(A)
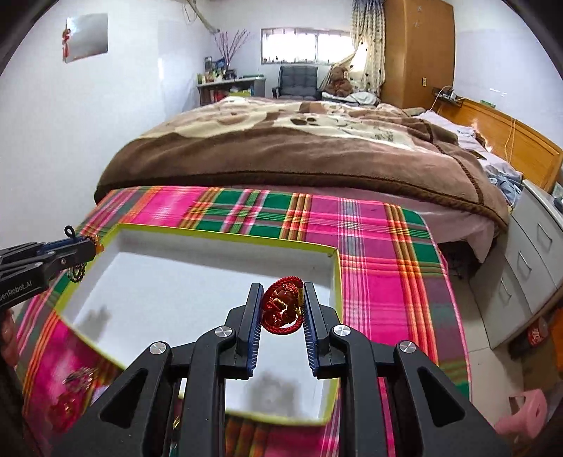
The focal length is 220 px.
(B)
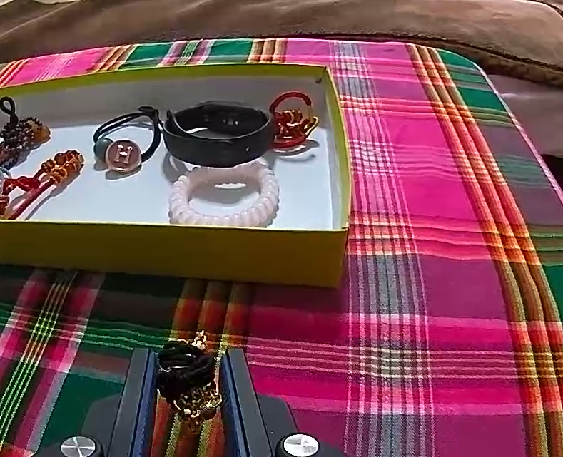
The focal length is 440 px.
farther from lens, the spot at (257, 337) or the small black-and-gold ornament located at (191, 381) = the spot at (257, 337)
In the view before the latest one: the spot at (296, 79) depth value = 2.1 meters
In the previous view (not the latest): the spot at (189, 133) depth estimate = 0.7 meters
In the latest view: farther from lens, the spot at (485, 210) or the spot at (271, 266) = the spot at (485, 210)
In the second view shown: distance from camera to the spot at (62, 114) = 0.3 meters
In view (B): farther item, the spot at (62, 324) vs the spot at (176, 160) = the spot at (176, 160)
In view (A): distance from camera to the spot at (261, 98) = 1.6 meters
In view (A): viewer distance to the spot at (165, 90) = 1.5 meters
